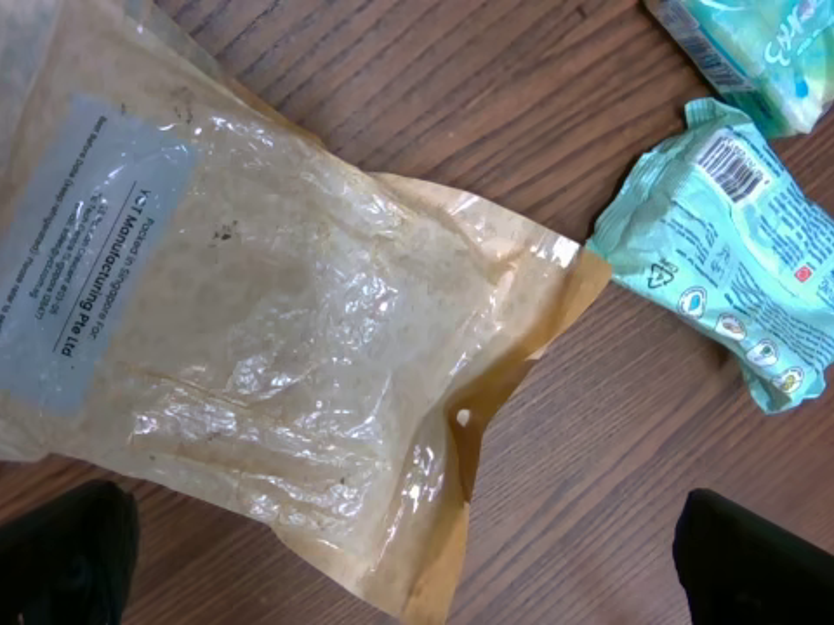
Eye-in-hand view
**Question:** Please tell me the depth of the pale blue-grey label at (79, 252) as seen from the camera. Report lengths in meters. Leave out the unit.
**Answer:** 0.141

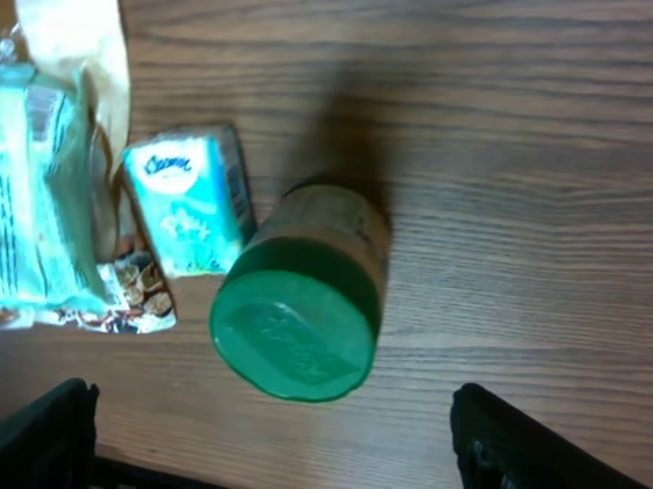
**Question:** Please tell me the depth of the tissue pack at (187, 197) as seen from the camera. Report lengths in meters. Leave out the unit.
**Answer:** 0.218

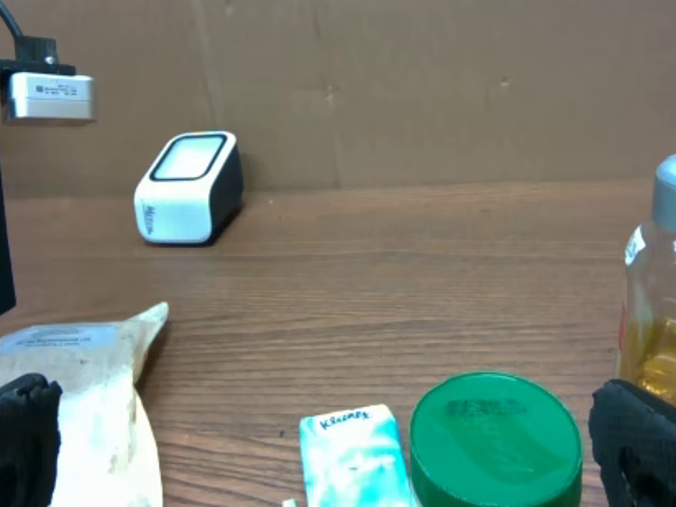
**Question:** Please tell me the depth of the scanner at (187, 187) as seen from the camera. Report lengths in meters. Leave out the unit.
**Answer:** 0.546

